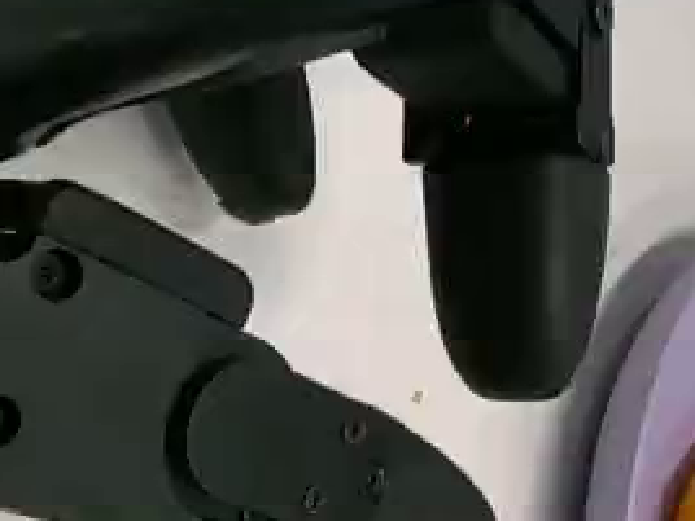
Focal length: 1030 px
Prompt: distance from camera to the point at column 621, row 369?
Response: roughly 27.3 centimeters

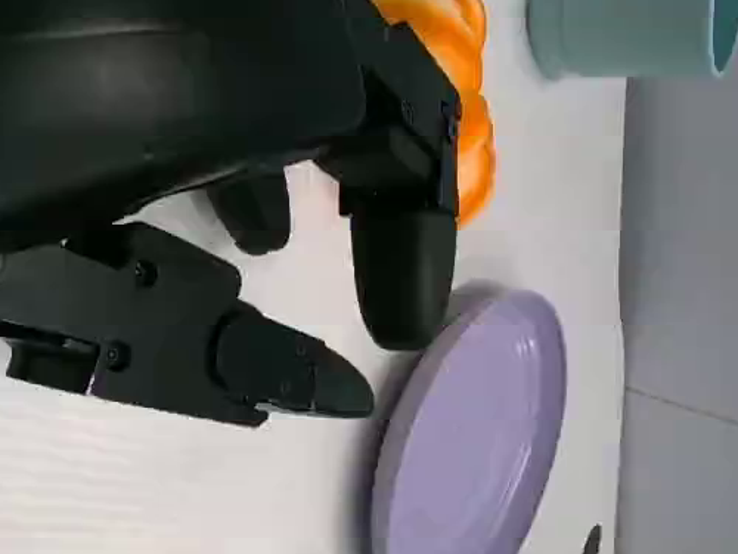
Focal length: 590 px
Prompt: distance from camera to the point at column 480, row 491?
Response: roughly 33.8 centimeters

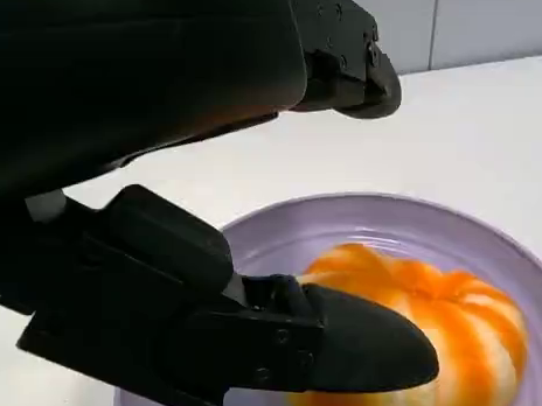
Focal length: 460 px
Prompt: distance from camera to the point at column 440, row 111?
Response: roughly 34.5 centimeters

